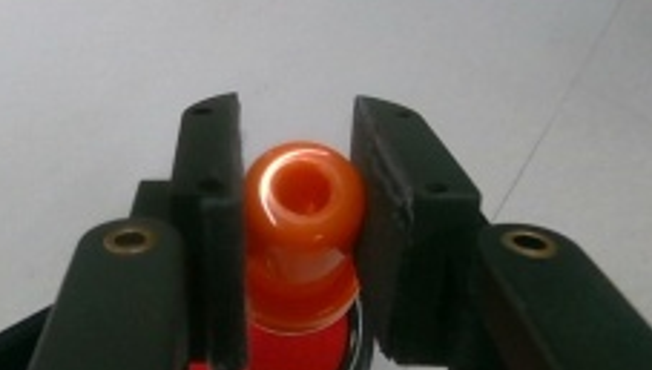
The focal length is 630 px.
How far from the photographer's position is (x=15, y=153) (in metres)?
0.177

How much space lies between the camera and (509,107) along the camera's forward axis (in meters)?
0.233

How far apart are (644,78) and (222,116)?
21.5 cm

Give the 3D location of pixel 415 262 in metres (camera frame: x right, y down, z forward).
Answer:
(0.011, 0.010, 0.084)

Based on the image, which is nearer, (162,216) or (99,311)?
(99,311)

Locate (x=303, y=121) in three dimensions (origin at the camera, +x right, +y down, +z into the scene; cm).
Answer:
(-0.8, -2.1, 20.9)

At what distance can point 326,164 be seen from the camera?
103 millimetres

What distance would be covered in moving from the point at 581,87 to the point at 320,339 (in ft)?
0.509

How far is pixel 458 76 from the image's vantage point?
238 mm

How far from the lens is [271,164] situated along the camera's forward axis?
101 mm

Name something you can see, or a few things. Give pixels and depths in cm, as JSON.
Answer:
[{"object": "round knob", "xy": [303, 216], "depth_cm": 9.9}]

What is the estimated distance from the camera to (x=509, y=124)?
22.8 cm

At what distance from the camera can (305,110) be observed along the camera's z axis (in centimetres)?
21.2

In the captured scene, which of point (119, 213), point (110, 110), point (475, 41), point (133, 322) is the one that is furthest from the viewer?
point (475, 41)

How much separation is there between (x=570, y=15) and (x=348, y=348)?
19.0 centimetres

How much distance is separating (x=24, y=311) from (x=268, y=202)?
0.090 meters

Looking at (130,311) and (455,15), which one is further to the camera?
(455,15)

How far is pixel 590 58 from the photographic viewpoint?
0.259 m
